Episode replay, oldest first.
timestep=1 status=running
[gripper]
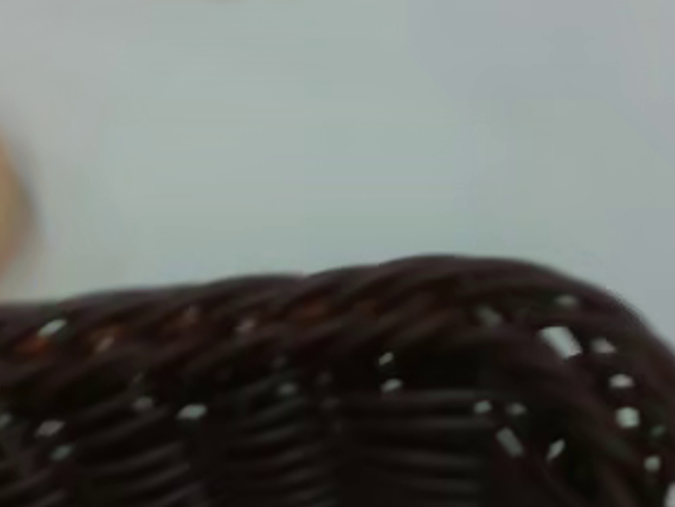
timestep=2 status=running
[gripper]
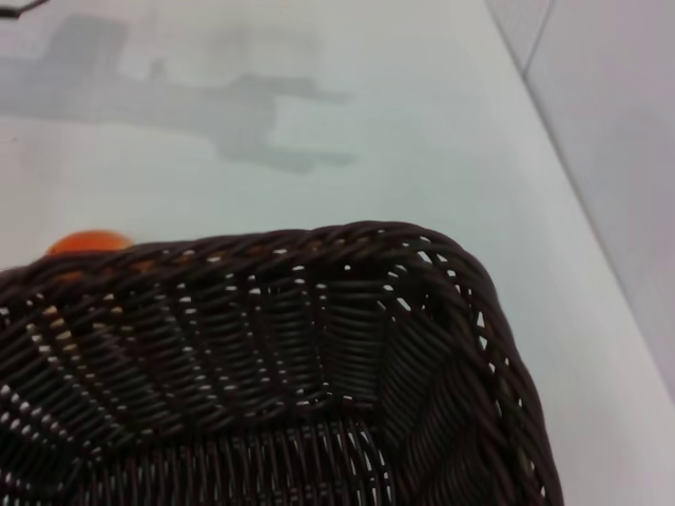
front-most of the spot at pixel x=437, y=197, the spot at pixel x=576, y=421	the spot at pixel x=576, y=421
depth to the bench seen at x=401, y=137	470 mm
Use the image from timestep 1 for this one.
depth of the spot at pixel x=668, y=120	451 mm
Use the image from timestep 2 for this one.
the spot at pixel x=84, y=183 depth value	429 mm
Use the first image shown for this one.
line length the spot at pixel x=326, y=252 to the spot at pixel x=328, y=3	95 mm
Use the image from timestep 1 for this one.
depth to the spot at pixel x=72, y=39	457 mm
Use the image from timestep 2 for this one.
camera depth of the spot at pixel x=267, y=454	316 mm
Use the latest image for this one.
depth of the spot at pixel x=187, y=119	473 mm
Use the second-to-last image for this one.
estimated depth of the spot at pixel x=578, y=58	462 mm
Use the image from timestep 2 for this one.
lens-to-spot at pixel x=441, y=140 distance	472 mm
